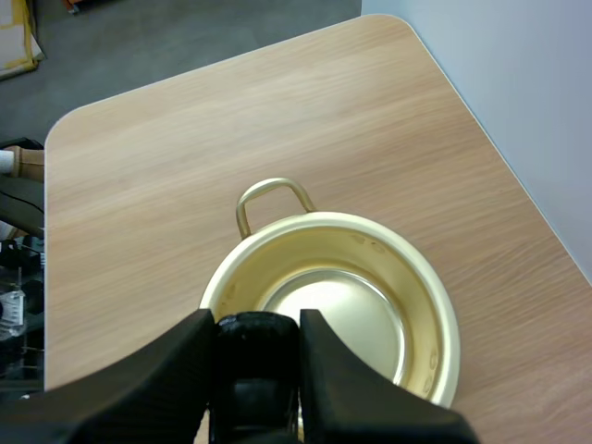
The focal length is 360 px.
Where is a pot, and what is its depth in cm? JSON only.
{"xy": [339, 264], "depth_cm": 29.8}
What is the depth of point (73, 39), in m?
1.57
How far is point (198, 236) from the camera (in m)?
0.34
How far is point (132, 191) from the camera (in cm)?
37.3
